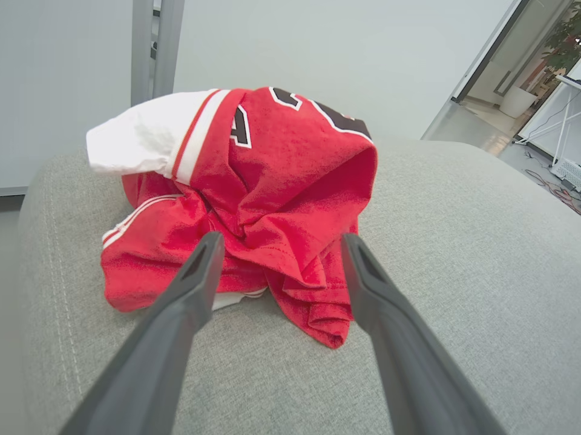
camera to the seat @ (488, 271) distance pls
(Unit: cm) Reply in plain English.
Roughly 36 centimetres from the viewpoint.
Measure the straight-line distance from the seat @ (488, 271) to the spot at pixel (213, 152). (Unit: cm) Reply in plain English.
35 centimetres or so.
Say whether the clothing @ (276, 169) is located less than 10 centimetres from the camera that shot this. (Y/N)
N
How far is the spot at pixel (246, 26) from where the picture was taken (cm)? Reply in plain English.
Around 56 centimetres.
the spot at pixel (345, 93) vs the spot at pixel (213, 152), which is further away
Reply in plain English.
The spot at pixel (345, 93) is the farther one.
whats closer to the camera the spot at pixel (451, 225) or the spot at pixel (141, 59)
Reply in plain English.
That would be the spot at pixel (451, 225).
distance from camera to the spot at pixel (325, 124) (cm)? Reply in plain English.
About 19 centimetres.
